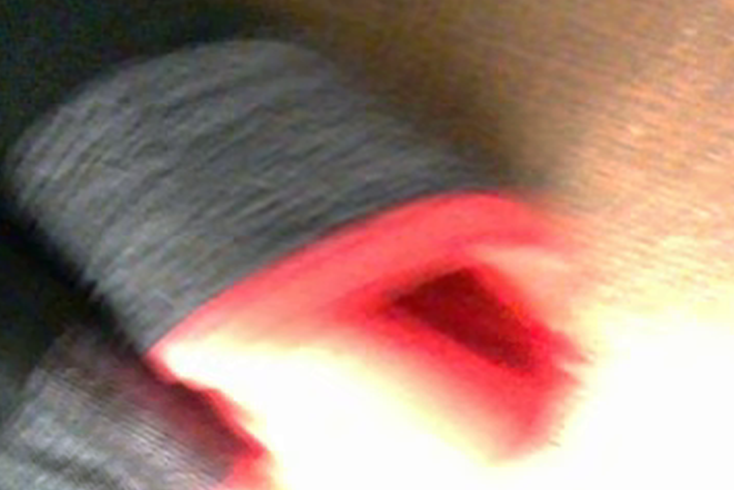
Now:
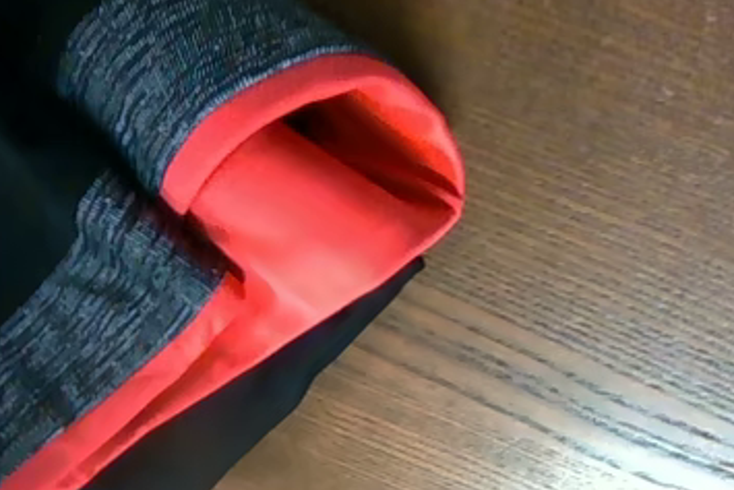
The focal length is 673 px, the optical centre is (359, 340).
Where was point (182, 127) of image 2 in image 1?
moved
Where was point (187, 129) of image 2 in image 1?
moved
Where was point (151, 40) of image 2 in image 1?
moved
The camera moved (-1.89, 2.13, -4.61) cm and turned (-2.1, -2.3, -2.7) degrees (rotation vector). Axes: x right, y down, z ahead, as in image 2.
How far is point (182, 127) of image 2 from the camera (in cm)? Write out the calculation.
Same point in image 1: it moved, so can't triangulate
Estimated depth ≈ 13.4 cm
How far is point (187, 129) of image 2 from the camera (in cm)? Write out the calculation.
Same point in image 1: it moved, so can't triangulate
Estimated depth ≈ 13.4 cm
